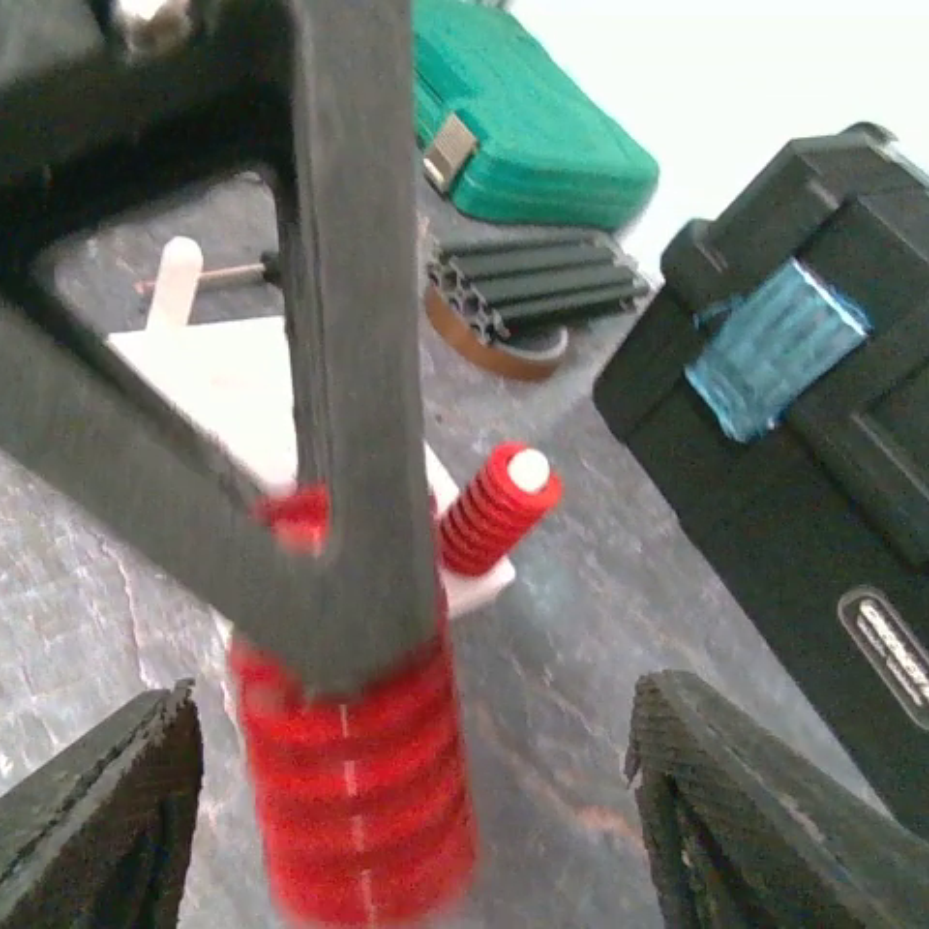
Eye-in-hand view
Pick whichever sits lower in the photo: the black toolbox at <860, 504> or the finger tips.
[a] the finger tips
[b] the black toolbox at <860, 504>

a

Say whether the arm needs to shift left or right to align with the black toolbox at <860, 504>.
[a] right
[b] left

a

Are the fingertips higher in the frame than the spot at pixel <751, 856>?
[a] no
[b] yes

b

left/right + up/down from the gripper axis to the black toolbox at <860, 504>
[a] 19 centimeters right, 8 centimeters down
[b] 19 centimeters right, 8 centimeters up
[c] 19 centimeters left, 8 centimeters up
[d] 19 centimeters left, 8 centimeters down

a

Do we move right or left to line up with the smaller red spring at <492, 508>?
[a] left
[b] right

b

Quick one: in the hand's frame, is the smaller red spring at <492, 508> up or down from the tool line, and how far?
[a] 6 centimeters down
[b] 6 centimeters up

a

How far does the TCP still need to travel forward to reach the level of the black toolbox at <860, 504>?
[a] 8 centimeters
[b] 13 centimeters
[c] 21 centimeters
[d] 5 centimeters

c

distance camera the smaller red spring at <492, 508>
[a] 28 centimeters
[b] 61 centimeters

a

